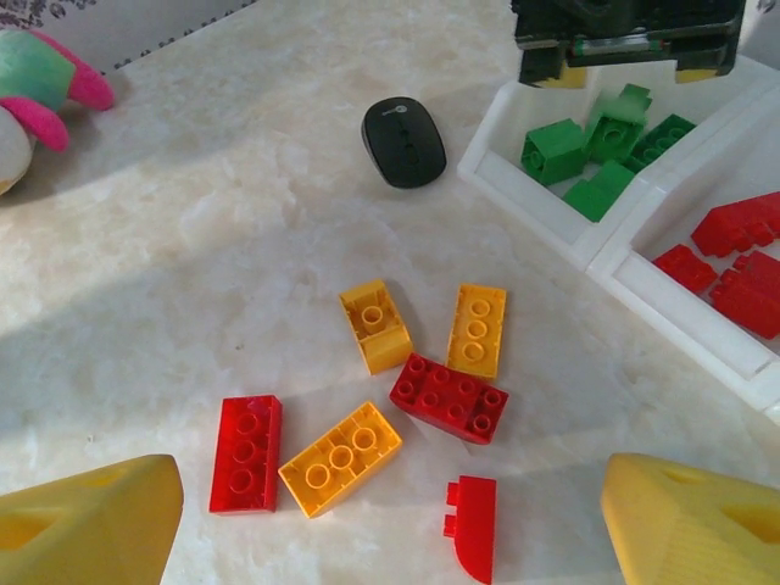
Left/right direction to push the small green brick at (553, 157) to the red lego at (250, 425): left.
The answer for where the small green brick at (553, 157) is vertically in the image relative to the red lego at (250, 425) is up.
